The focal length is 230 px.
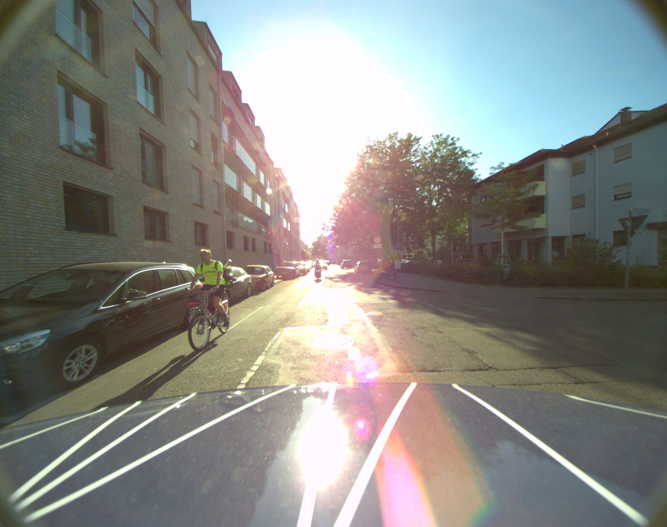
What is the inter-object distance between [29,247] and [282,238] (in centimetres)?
2891

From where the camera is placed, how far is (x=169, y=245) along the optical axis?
10.2m

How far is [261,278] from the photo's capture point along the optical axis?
13043mm

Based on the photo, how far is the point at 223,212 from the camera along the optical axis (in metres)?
15.3

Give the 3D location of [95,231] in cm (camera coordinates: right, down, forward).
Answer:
(-768, -110, 752)

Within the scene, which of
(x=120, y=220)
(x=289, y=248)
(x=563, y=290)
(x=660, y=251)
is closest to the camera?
(x=120, y=220)

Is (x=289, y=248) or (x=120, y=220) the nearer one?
(x=120, y=220)

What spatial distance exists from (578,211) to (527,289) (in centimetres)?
1612

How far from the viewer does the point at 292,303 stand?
952 cm

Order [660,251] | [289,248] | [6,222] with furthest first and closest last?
[289,248] → [660,251] → [6,222]

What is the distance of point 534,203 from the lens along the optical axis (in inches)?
876

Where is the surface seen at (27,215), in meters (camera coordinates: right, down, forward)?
(-7.10, -1.16, 5.40)

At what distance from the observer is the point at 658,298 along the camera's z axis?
299 inches

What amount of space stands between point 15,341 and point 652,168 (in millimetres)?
28086

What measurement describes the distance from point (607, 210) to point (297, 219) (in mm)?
50072

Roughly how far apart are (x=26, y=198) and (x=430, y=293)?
12.4m

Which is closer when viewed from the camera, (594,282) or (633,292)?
(633,292)

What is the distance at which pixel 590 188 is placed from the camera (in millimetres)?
18393

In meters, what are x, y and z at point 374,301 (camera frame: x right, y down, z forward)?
(1.43, 1.29, 8.51)

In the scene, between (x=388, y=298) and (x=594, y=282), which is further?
(x=594, y=282)

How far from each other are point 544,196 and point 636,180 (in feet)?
18.3

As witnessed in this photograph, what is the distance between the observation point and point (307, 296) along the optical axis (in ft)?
36.4

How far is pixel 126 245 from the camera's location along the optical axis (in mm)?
8034
